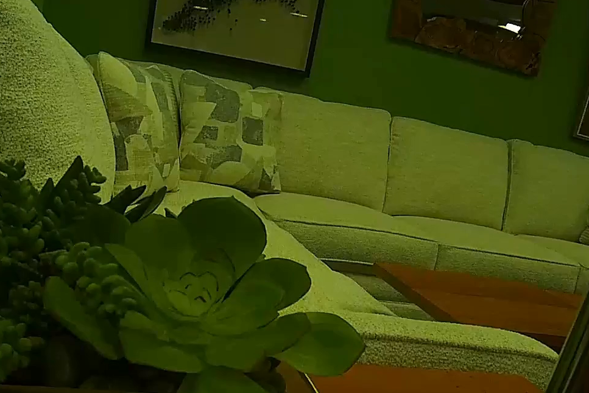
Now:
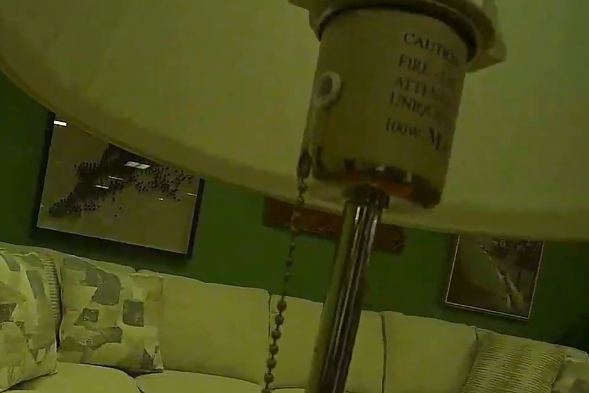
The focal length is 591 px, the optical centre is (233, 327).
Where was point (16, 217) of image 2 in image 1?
[130, 32]
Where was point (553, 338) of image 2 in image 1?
out of view
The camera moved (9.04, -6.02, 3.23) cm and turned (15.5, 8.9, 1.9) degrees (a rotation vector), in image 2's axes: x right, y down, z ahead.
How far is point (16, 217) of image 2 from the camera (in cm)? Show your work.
Match in image 1: (130, 32)
Lens distortion: too large to triangulate
Estimated depth ≈ 252.5 cm
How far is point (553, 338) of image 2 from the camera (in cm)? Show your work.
Match in image 1: out of view, so can't triangulate
Estimated depth ≈ 356.5 cm
